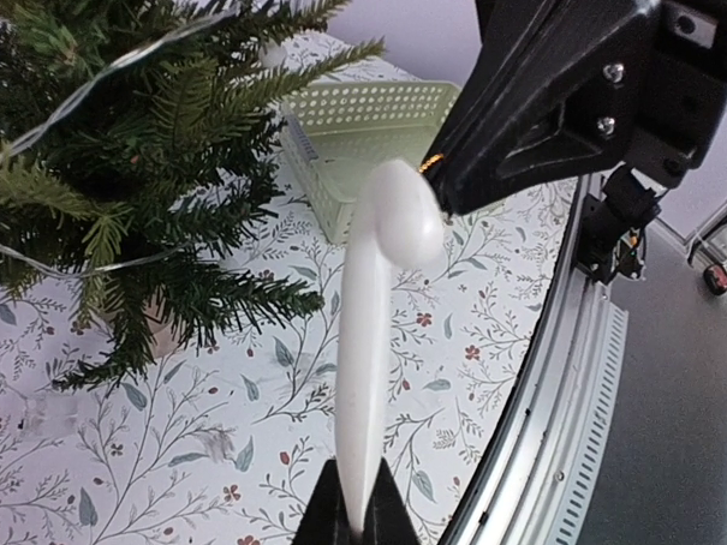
- ok so pixel [672, 348] and pixel [660, 150], which one is further away from the camera in this shot
Tell me briefly.
- Pixel [672, 348] is the more distant one.
- Roughly how far is pixel [672, 348] from pixel [46, 357] in the actual scene? Tell me briefly.
- It's about 31.3 in.
- Where along the depth axis is pixel [228, 126], counting from the camera? Tell me briefly.
- It's roughly 6.9 in from the lens.
